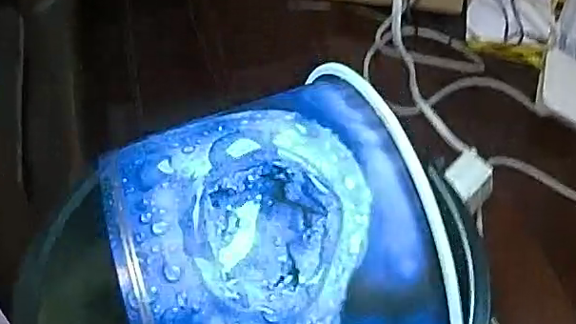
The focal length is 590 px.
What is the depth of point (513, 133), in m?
0.656
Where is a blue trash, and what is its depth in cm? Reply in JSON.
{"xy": [285, 269], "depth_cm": 9.3}
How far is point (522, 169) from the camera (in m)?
0.626
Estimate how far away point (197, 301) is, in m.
0.091
